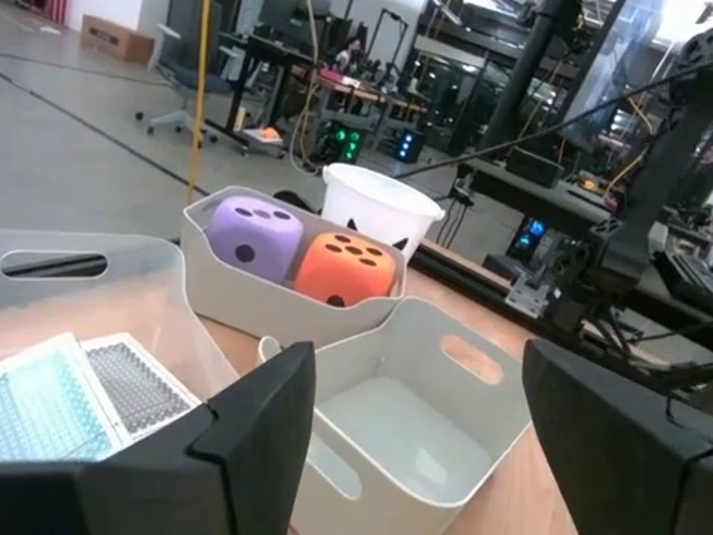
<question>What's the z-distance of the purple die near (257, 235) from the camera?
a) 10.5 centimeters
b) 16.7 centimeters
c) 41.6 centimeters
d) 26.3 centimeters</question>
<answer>c) 41.6 centimeters</answer>
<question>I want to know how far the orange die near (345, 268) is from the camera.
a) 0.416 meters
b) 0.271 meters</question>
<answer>a) 0.416 meters</answer>
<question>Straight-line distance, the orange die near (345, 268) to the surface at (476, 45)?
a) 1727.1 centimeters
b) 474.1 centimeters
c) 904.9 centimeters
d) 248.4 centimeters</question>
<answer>b) 474.1 centimeters</answer>
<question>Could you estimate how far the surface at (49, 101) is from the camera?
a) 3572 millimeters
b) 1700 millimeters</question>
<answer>a) 3572 millimeters</answer>
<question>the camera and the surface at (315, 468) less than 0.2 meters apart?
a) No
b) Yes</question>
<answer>a) No</answer>
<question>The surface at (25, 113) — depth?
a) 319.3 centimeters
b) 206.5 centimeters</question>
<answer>a) 319.3 centimeters</answer>
